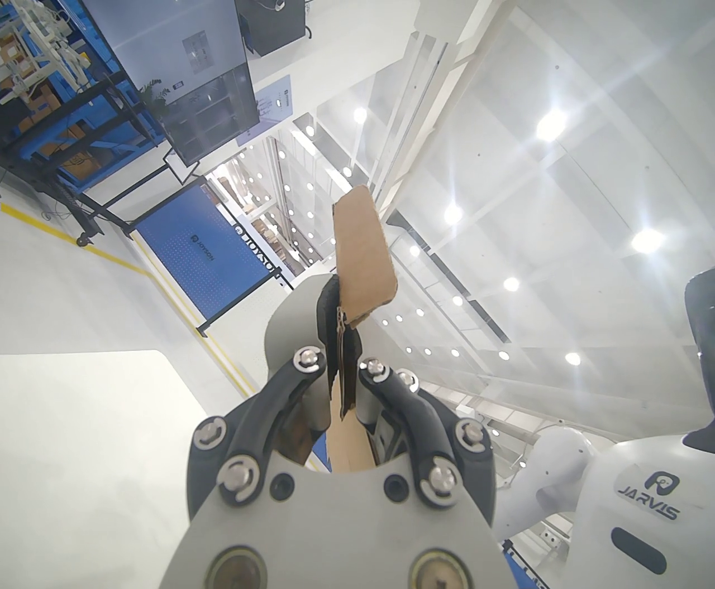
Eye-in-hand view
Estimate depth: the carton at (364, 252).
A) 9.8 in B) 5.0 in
B
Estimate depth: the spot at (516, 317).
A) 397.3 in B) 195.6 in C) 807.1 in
B
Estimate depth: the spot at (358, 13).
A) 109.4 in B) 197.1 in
A
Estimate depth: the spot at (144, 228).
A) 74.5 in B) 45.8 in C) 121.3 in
C
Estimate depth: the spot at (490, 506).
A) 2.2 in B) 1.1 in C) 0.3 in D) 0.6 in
A
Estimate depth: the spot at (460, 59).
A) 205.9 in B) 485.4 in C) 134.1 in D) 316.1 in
C
